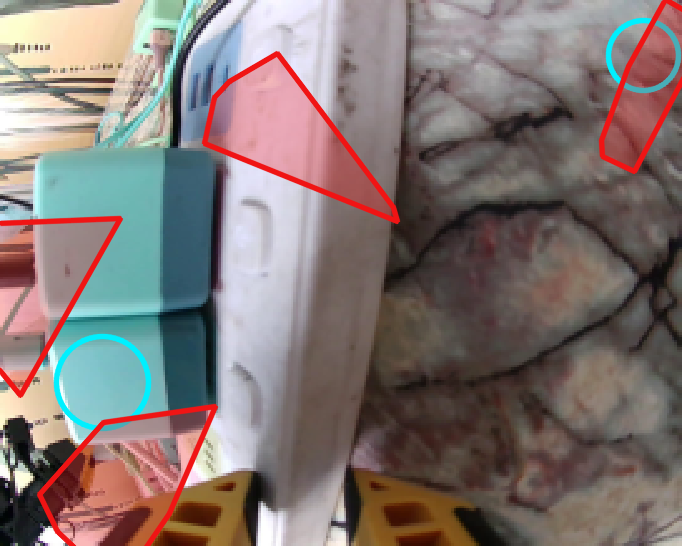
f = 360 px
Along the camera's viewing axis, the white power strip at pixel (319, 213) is 3 in out.
